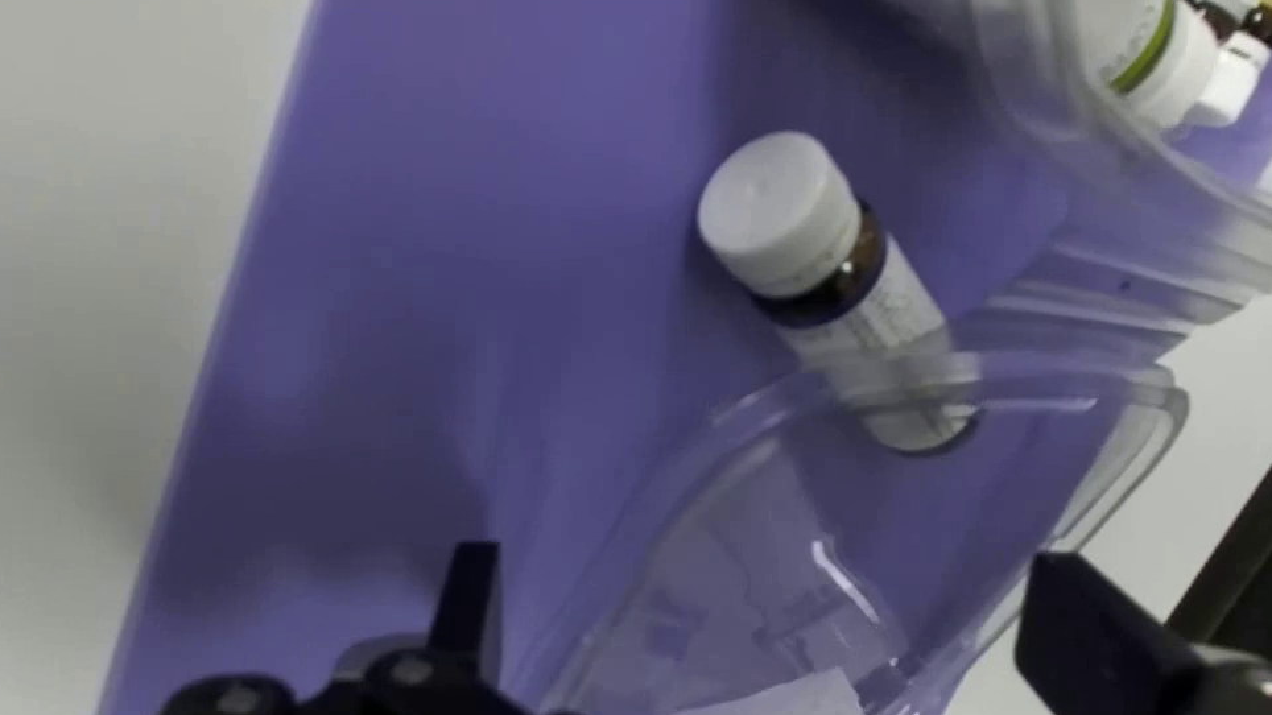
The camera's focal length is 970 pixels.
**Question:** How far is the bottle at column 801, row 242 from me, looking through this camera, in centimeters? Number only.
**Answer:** 14.7

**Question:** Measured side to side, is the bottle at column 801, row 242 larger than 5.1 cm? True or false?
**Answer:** false

